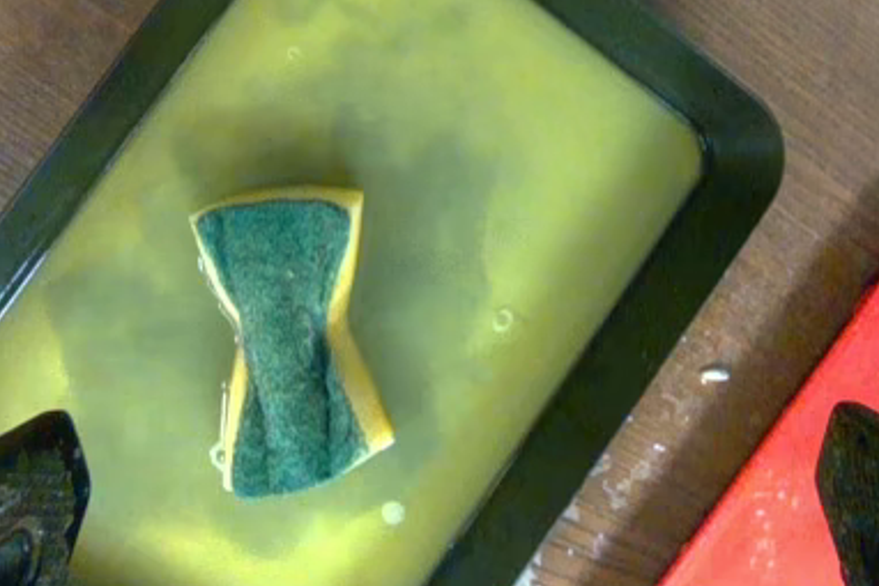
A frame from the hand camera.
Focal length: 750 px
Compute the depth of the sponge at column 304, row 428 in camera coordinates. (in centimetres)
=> roughly 23 cm
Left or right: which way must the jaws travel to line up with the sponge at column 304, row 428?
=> left
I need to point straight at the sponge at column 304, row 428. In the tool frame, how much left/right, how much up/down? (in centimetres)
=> 5 cm to the left, then 10 cm down
